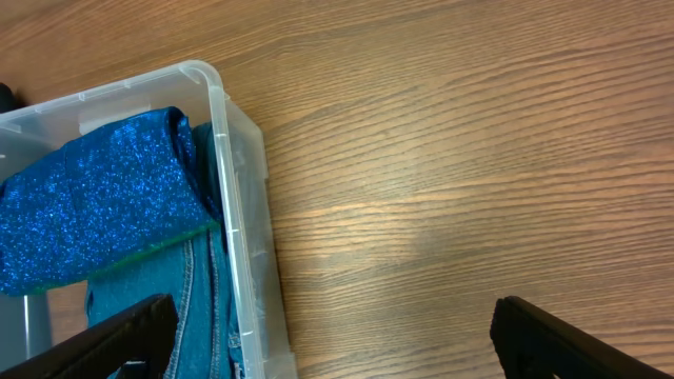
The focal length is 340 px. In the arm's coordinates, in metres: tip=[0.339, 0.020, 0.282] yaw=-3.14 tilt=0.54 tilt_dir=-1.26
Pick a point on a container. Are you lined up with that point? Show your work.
Container: pixel (43, 125)
Where the gripper would land: (382, 242)
Gap right in the image ≈ -0.342 m
Gap up in the image ≈ 0.120 m
Image right, in the arm's axes = (cos(yaw), sin(yaw)) = (cos(-3.14), sin(-3.14)) = (-1.000, -0.002)
Image up, in the arm's axes = (-sin(yaw), cos(yaw)) = (0.002, -1.000)
Move = gap right × image right + gap up × image up = -0.342 × (-1.000, -0.002) + 0.120 × (0.002, -1.000) = (0.342, -0.119) m
New position = tip + move = (0.339, 0.020) + (0.342, -0.119) = (0.681, -0.099) m
Distance to move = √(0.342² + (-0.119)²) = 0.362 m
Lined up (within 0.02 m)? 0.362 ≥ 0.02, so no
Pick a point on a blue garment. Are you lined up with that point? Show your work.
Blue garment: pixel (106, 200)
Where the gripper would land: (382, 242)
Gap right in the image ≈ -0.244 m
Gap up in the image ≈ 0.041 m
Image right, in the arm's axes = (cos(yaw), sin(yaw)) = (cos(-3.14), sin(-3.14)) = (-1.000, -0.002)
Image up, in the arm's axes = (-sin(yaw), cos(yaw)) = (0.002, -1.000)
Move = gap right × image right + gap up × image up = -0.244 × (-1.000, -0.002) + 0.041 × (0.002, -1.000) = (0.244, -0.041) m
New position = tip + move = (0.339, 0.020) + (0.244, -0.041) = (0.583, -0.021) m
Distance to move = √(0.244² + (-0.041)²) = 0.247 m
Lined up (within 0.02 m)? 0.247 ≥ 0.02, so no
